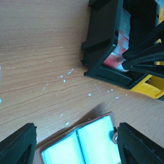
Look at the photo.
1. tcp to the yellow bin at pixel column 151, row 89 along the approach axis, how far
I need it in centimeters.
19.8cm along the approach axis.
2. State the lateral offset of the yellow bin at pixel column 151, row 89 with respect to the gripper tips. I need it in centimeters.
Close to 17.1cm to the right.
